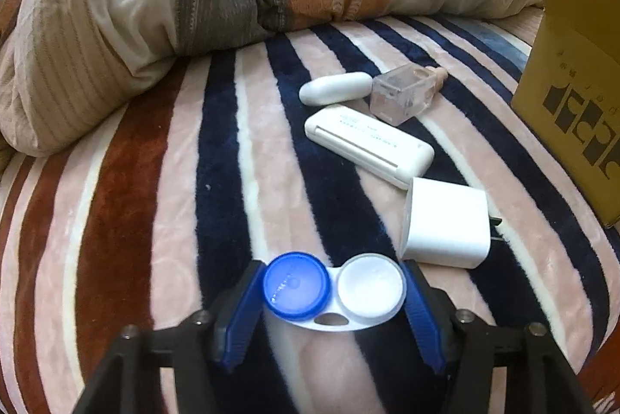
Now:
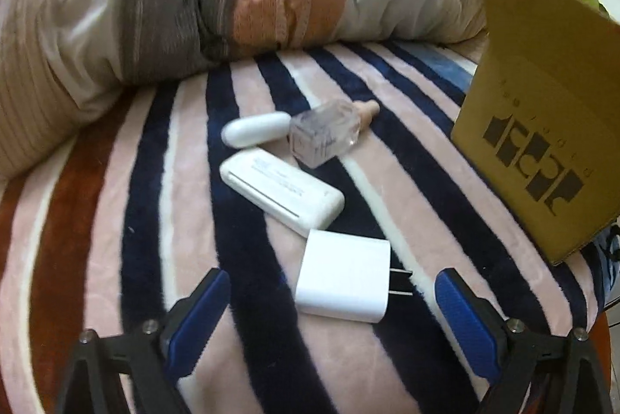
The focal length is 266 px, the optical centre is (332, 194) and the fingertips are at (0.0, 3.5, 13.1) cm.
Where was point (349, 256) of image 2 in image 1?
[450, 203]
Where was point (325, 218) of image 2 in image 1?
[421, 169]
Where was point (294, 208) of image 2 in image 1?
[392, 158]
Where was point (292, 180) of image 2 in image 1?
[384, 134]
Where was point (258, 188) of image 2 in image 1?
[351, 140]
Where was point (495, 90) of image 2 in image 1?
[552, 61]
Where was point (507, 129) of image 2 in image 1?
[564, 97]
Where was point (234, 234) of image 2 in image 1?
[327, 187]
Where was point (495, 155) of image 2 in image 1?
[554, 122]
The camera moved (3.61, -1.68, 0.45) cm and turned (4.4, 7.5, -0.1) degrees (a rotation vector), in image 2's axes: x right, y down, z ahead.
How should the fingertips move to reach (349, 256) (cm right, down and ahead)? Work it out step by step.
Match in image 1: (450, 203)
Lens distortion: too large to triangulate
Estimated depth ≈ 12.6 cm
Right of the camera = (x − centre x) × depth ÷ focal length = (349 − 332) × 12.6 ÷ 266 = 0.8 cm
Down from the camera = (y − centre y) × depth ÷ focal length = (256 − 194) × 12.6 ÷ 266 = 2.9 cm
From the fingertips = (right, down, depth) − fingertips = (0.8, 2.9, 12.6) − (0.0, 3.5, 13.1) = (0.8, -0.6, -0.5) cm
Is that point where the fingertips would close? yes
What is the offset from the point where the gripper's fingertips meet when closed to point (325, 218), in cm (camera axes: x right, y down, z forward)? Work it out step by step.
Match in image 1: (421, 169)
Lens distortion: small
With the camera's turn undone = (421, 169) rotated by (-4.4, -7.5, 0.1) degrees = (383, 190)
Disparity in x = 383 − 325 = 58 px
Pixels from centre = 383 − 332 = 51 px
Depth = (focal length × move right − pixels from centre × move ahead) ÷ disparity = (266 × 3.61 − 51 × 0.45) ÷ 58 = (960.26 − 22.95) ÷ 58 = 937.31 ÷ 58 = 16.2 cm
Right of the camera = (x − centre x) × depth ÷ focal length = (325 − 332) × 16.2 ÷ 266 = -0.4 cm
Down from the camera = (y − centre y) × depth ÷ focal length = (218 − 194) × 16.2 ÷ 266 = 1.5 cm
From the fingertips = (right, down, depth) − fingertips = (-0.4, 1.5, 16.2) − (0.0, 3.5, 13.1) = (-0.4, -2.0, 3.1) cm
Is that point where the fingertips would close? no
